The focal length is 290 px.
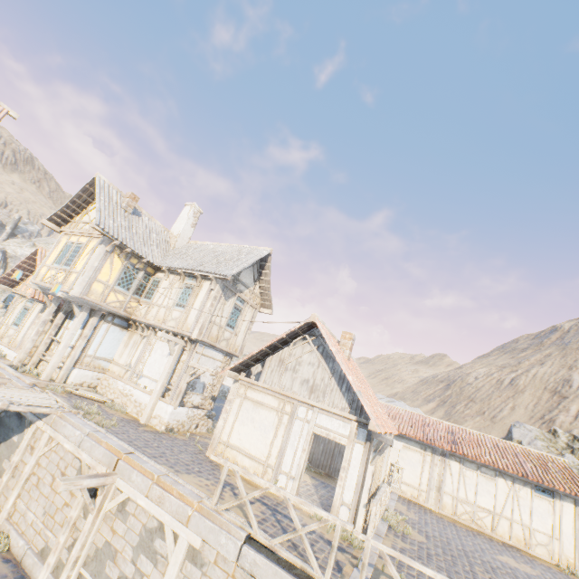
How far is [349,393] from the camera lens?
9883 mm

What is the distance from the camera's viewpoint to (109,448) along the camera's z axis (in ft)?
27.8

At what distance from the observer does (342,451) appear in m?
14.4

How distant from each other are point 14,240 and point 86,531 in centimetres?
5528

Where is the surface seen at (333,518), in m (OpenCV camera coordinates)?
(0.89, 4.65, 5.87)

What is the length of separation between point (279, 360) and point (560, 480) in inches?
573

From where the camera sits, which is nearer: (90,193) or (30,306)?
(90,193)

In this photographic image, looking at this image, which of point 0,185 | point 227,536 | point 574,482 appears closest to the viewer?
point 227,536

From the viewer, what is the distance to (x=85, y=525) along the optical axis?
293 inches

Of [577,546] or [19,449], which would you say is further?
[577,546]

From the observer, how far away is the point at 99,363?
14633mm

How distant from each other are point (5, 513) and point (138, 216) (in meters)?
13.3

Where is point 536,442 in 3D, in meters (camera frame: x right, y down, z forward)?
(19.31, 12.01, 22.67)

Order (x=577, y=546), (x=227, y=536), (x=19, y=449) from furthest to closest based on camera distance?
(x=577, y=546)
(x=19, y=449)
(x=227, y=536)

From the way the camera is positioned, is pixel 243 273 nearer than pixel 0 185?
Yes

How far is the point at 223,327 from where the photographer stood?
14.7m

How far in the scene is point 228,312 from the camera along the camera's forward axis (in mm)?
14930

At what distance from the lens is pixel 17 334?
16344mm

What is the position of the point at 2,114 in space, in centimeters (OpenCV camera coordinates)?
(-1648, -1004, 1661)

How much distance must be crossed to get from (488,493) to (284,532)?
12.9 metres

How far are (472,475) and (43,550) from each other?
1769cm

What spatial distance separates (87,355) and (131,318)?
252cm

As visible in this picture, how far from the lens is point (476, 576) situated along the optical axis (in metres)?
8.58
